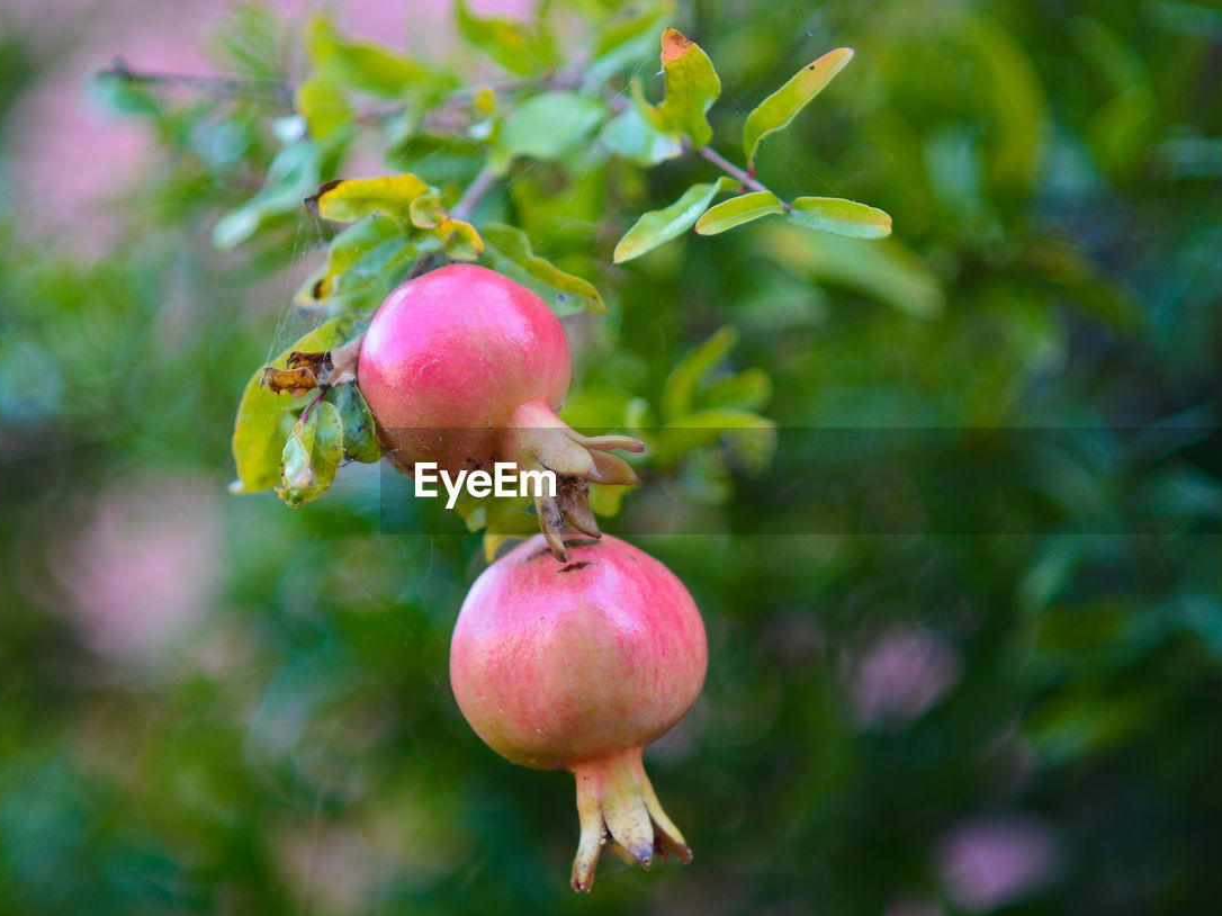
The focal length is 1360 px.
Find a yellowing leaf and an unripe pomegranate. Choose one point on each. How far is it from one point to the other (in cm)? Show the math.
Yellowing leaf: at (270, 415), depth ≈ 31.6 cm
Unripe pomegranate: at (584, 680), depth ≈ 27.4 cm
Offset in the image plane ≈ 9.2 cm
Depth offset = 31.6 - 27.4 = 4.2 cm
Total distance = √(offset in the image plane² + depth offset²) = √(9.2² + 4.2²) = 10.1 cm
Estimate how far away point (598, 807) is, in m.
0.294
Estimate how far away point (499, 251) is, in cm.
32.8
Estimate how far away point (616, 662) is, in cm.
27.5
